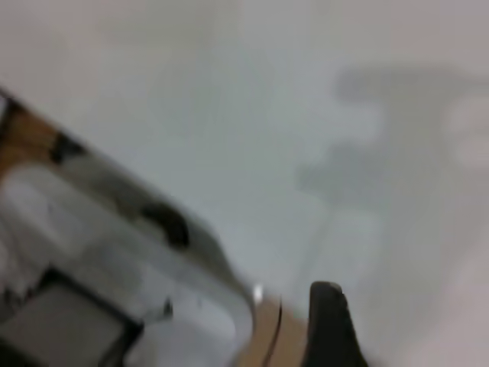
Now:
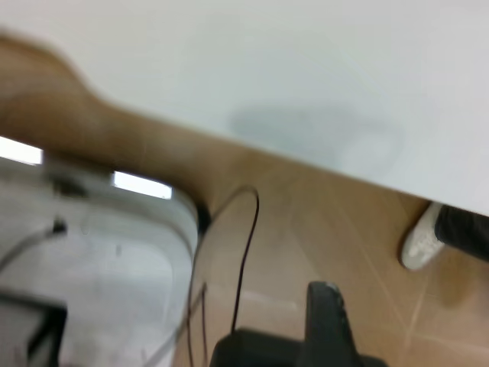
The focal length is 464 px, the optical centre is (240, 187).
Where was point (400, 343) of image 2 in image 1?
out of view
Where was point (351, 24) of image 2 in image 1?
[471, 296]
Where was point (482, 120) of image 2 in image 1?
out of view
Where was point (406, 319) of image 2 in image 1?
out of view
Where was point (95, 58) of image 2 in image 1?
[255, 245]
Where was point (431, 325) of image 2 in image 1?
out of view
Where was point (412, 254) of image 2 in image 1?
out of view
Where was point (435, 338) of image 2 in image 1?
out of view
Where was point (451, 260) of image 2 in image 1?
out of view
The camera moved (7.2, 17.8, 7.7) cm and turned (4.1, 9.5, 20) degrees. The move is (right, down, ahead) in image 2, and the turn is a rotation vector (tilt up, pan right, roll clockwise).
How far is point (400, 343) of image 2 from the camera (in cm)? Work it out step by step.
Match in image 1: out of view, so can't triangulate
Depth: about 106.1 cm
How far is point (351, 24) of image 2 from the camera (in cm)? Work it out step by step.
Match in image 1: (471, 296)
Lens distortion: small
With the camera's turn undone = (471, 296) rotated by (-4.1, -9.5, -20) degrees = (412, 254)
Parallax in y = 254 - 24 = 230 px
Pixels from centre = 254 - 187 = 67 px
Depth = (focal length * move down - pixels from centre * move ahead) / parallax = (464 * 17.8 - 67 * 7.7) / 230 = (8259.2 - 515.9) / 230 = 7743.3 / 230 = 33.7 cm
